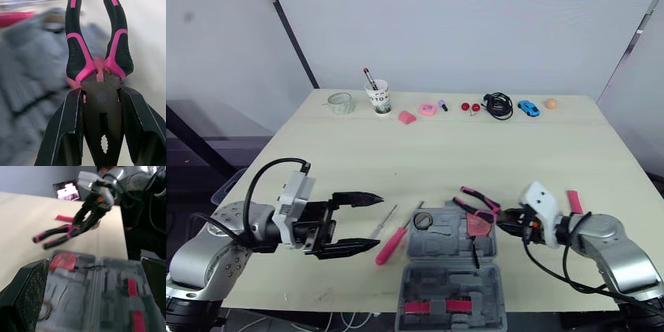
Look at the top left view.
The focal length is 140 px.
1. What's the depth of the pliers located at (102, 97) in this frame? Report lengths in m.
0.086
2. In this picture, how far from the camera is point (27, 97)? Report lengths in m.
0.176
3. Depth reading at point (98, 159)? Report lengths in m.
0.076
4. Work out how far point (108, 158) is from the camera's viewpoint. Report lengths in m.
0.076
5. If you measured straight from the pliers located at (102, 97) to point (98, 159) with a ruler, what would you get? Report lengths in m.
0.036
6. is point (105, 110) closer than 0.039 meters to the camera
(Y/N)
N
7. At what distance from the camera does point (156, 115) appear? Report lengths in m.
0.061
